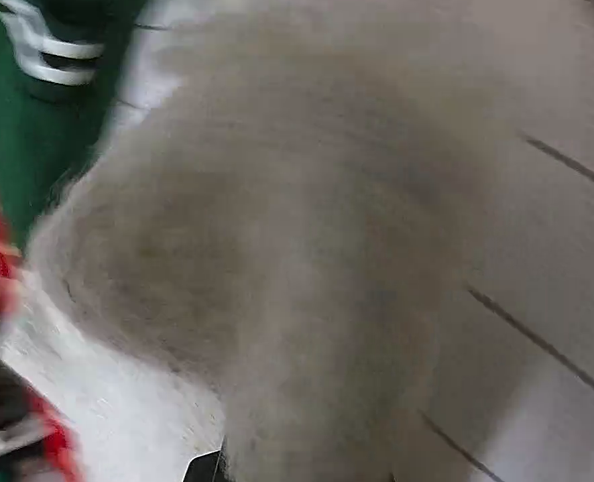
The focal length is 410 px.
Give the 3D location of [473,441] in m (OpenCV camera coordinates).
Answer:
(0.060, 0.064, 0.117)

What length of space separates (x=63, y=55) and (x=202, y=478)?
9.71 inches

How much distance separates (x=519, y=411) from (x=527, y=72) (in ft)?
0.33

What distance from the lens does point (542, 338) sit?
0.10 m

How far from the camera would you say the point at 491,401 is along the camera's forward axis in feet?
0.37

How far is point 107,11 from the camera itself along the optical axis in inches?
7.92

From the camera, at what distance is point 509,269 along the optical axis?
10.8 cm

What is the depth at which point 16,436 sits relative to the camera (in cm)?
117.6

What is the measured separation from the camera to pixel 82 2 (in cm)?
19.2

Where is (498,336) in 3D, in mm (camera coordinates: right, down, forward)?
(60, 26, 111)

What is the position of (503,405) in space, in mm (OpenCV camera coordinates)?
(65, 48, 110)

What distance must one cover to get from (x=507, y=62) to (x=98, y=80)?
0.761 ft

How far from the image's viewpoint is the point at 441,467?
125mm

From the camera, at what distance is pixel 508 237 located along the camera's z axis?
0.11 m

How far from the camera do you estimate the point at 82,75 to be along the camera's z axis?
0.22m
